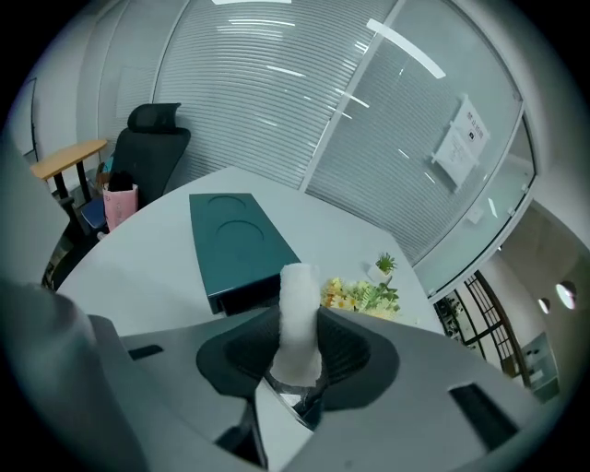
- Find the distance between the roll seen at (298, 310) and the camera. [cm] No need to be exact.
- That's 10 cm.
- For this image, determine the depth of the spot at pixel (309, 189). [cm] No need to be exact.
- It's 73 cm away.
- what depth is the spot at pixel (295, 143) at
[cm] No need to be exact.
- It's 59 cm away.
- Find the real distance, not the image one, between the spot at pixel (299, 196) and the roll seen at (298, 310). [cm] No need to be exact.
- It comes to 60 cm.
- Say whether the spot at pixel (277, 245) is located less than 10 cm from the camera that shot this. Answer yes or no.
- no
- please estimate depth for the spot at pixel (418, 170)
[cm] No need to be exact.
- Depth: 57 cm.
